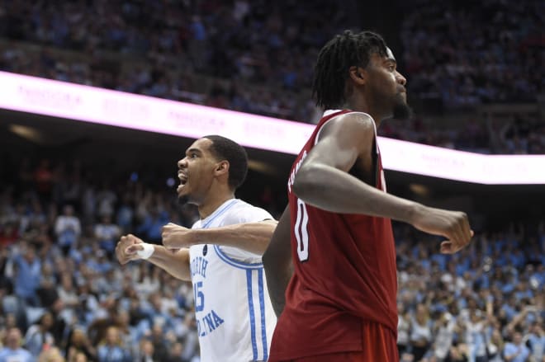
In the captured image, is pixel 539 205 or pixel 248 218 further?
pixel 539 205

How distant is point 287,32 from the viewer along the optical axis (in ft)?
73.6

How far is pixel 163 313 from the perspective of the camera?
10906 millimetres

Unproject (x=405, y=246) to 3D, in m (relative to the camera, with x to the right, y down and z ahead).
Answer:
(3.04, 1.50, 17.55)

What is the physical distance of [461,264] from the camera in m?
17.6

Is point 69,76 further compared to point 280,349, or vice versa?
point 69,76

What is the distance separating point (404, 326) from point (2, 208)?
709 centimetres

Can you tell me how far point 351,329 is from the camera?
87.0 inches

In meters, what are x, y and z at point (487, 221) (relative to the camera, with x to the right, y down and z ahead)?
(6.39, 1.20, 22.69)

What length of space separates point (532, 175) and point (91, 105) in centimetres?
1144

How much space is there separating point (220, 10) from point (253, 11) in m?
1.54

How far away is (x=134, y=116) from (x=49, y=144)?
379 centimetres

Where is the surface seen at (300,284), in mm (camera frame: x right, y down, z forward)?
(86, 321, 2379)

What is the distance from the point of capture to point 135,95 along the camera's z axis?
47.5 ft

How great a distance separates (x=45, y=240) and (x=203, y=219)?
335 inches

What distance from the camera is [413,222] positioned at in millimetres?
1896

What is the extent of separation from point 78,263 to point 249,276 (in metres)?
8.60

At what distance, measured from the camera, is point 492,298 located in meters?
15.3

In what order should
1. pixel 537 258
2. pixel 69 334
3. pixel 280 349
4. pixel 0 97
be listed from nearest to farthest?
1. pixel 280 349
2. pixel 69 334
3. pixel 0 97
4. pixel 537 258

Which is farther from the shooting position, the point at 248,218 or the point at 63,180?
the point at 63,180

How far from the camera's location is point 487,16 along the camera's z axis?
25.2 meters

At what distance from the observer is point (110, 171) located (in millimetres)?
17781

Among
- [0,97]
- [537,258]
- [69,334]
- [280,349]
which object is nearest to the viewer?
[280,349]
